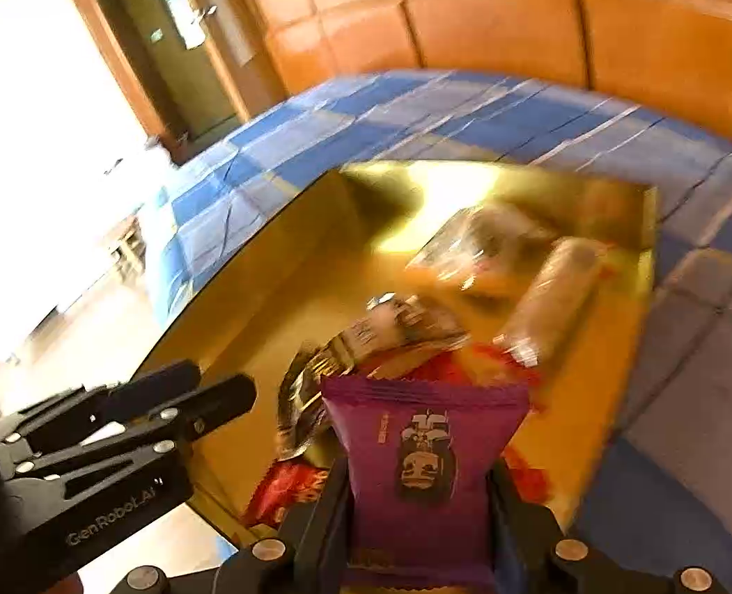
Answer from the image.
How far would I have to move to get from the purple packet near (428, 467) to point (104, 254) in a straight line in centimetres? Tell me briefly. Estimated: 223.3 centimeters.
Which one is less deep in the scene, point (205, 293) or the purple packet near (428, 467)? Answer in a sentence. The closer one is the purple packet near (428, 467).
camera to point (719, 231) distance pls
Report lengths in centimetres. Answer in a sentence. Its depth is about 22.8 centimeters.
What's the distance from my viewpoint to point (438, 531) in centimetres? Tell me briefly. 8.8 centimeters, roughly.
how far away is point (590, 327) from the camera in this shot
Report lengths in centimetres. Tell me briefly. Estimated at 21.8 centimeters.
